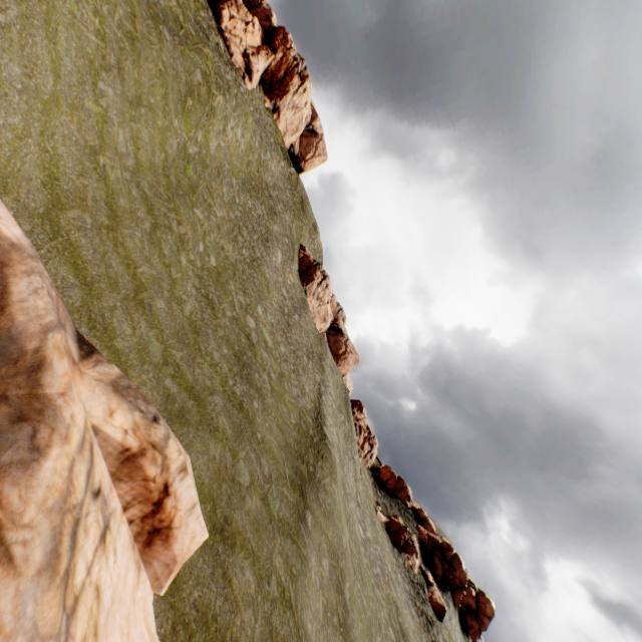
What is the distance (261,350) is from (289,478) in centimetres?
992

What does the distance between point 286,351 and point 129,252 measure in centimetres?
1984

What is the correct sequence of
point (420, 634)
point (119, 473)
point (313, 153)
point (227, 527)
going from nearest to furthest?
point (119, 473), point (227, 527), point (420, 634), point (313, 153)

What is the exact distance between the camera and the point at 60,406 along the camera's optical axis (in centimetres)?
556

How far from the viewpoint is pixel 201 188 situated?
2492 centimetres

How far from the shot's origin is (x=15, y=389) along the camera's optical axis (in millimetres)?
5160

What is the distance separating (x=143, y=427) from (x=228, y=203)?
26710 millimetres

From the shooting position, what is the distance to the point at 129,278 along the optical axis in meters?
13.7

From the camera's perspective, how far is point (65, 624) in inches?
169

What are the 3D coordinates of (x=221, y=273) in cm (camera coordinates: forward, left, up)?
(2423, 754, 360)

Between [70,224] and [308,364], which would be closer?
[70,224]

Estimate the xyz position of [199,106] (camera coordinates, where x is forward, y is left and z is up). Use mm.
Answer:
(24203, 9190, 16148)

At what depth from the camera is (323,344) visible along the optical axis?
52.5 metres

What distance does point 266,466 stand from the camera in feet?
58.5

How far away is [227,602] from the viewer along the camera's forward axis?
1062cm

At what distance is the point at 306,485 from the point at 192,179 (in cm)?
2309

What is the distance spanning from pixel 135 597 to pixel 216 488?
5.80 meters

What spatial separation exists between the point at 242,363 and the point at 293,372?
412 inches

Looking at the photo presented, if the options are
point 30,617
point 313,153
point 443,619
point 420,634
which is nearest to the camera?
point 30,617

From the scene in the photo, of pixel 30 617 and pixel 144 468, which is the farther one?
pixel 144 468

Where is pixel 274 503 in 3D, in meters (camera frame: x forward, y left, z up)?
(16.67, 2.42, -9.46)

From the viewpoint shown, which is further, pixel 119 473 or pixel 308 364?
pixel 308 364

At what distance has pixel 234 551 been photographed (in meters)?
12.1
